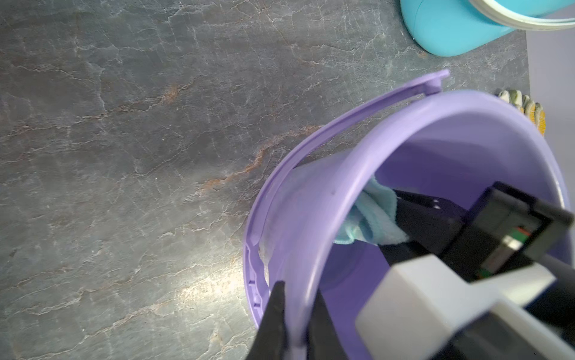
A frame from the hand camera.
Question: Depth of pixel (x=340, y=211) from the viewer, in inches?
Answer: 2.6

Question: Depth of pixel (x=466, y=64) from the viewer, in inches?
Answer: 14.5

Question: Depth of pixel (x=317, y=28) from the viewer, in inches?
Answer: 10.8

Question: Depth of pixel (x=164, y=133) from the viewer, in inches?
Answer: 8.6

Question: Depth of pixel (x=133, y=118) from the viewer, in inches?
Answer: 8.2

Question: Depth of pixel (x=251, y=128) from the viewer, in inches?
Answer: 9.7

